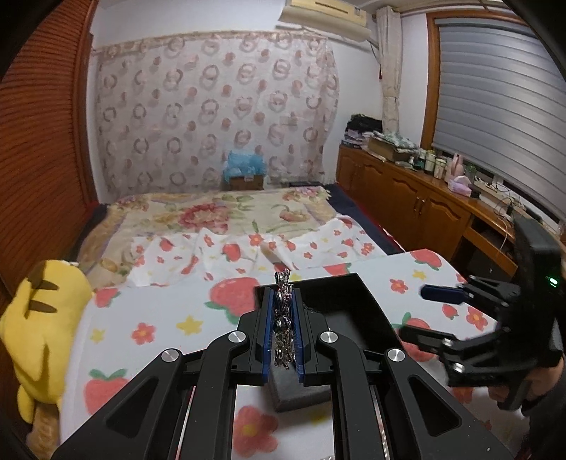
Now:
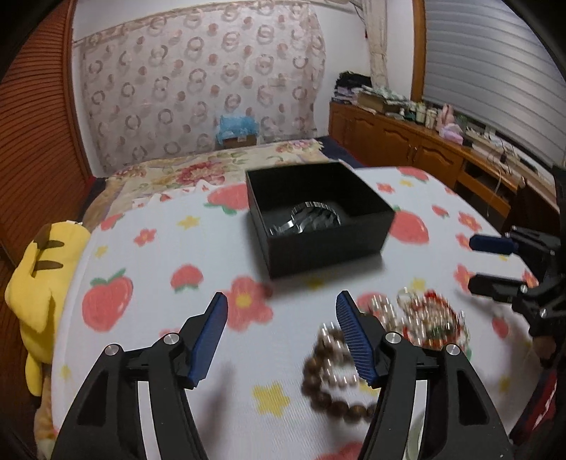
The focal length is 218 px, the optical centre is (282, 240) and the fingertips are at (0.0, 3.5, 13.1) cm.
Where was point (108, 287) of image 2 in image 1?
[108, 385]
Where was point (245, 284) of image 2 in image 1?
[251, 413]
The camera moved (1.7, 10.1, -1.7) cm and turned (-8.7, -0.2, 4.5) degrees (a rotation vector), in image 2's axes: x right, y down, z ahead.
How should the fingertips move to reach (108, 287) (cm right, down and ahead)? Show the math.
In image 1: (108, 385)
Lens distortion: too large to triangulate
Estimated depth ≈ 18.7 cm
Right of the camera ≈ -20.1 cm
Down from the camera ≈ 5.4 cm
From the fingertips = (right, down, depth) - fingertips = (-20.1, 5.4, 18.7) - (0.0, 3.5, 13.1) = (-20.1, 1.9, 5.6) cm
Between the fingers? no
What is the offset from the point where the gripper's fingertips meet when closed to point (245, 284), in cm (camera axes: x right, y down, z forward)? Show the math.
In image 1: (251, 413)
Lens distortion: too large to triangulate
Estimated depth ≈ 20.1 cm
Right of the camera = (x - centre x) · depth / focal length = (245 - 282) · 20.1 / 218 = -3.4 cm
Down from the camera = (y - centre y) · depth / focal length = (284 - 240) · 20.1 / 218 = 4.1 cm
From the fingertips = (right, down, depth) - fingertips = (-3.4, 4.1, 20.1) - (0.0, 3.5, 13.1) = (-3.4, 0.6, 7.0) cm
Between the fingers? no
